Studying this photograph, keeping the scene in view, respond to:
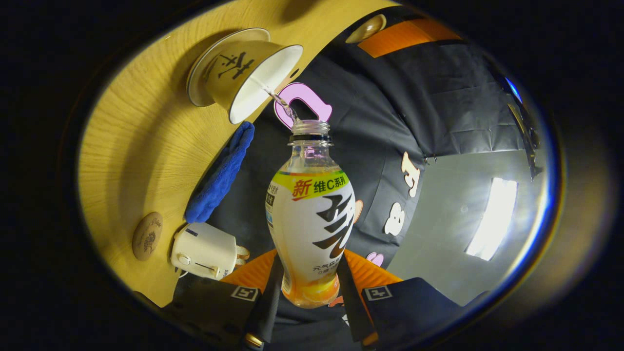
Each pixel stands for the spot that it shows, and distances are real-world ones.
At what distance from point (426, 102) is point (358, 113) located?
0.510 m

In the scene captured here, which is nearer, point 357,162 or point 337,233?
point 337,233

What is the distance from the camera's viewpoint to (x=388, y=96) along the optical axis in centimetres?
71.9

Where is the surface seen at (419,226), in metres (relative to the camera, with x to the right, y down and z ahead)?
(0.931, 0.467, 1.067)

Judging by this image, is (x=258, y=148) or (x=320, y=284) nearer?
(x=320, y=284)

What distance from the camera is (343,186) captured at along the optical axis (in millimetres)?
88

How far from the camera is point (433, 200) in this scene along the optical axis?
108.4 cm

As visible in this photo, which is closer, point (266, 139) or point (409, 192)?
point (266, 139)

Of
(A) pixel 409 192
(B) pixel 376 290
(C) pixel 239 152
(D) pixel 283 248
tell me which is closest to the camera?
(B) pixel 376 290

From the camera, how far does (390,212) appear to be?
93.5 centimetres

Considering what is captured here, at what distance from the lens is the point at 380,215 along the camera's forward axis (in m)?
0.881

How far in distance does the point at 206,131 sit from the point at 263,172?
15.36 inches

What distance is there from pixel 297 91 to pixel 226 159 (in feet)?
1.804

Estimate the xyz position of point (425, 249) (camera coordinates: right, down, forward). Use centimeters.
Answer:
(94.3, 66.9, 91.9)

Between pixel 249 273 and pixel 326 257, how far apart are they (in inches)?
2.20

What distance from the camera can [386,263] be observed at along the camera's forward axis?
3.212 feet

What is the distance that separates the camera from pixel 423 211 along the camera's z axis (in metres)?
1.104

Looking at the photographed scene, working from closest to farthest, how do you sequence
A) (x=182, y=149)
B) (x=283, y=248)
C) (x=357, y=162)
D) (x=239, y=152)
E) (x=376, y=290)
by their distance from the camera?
(x=376, y=290) → (x=283, y=248) → (x=182, y=149) → (x=239, y=152) → (x=357, y=162)

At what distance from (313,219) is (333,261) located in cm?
4.4

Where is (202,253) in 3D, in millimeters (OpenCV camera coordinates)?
(-257, 197, 256)

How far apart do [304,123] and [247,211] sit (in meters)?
0.569

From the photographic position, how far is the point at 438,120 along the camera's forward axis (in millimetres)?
791

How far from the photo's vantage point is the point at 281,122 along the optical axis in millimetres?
623
